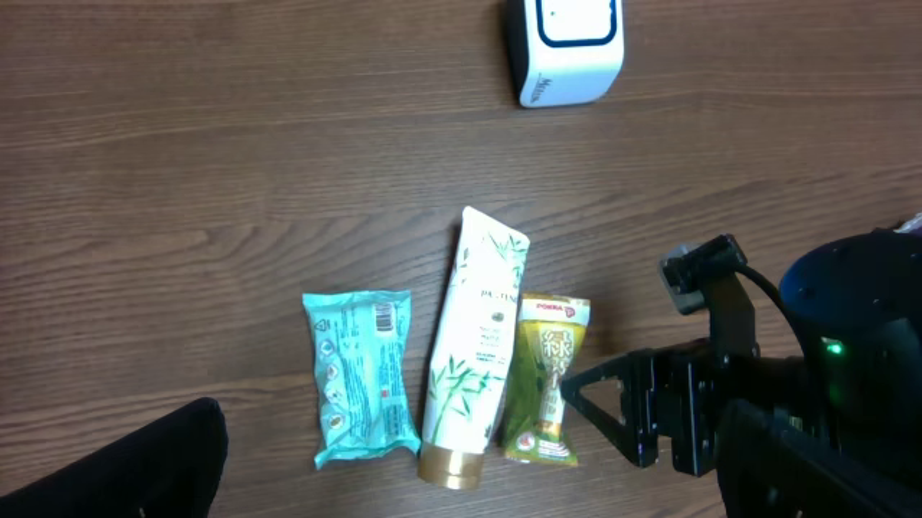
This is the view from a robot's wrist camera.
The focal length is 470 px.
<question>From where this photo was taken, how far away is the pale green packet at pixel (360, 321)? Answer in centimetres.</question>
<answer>~36.5 centimeters.</answer>
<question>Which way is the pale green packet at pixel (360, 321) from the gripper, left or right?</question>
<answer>Left.</answer>
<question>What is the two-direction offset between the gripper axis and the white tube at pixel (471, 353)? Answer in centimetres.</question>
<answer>0.7 centimeters right, 15.3 centimeters down.</answer>
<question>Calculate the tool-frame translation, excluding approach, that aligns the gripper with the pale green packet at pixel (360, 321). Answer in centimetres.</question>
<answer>7.9 centimeters left, 13.1 centimeters down.</answer>
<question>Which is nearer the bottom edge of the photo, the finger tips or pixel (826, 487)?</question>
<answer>Pixel (826, 487).</answer>
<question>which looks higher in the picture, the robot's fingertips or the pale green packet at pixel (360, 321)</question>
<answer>The pale green packet at pixel (360, 321).</answer>
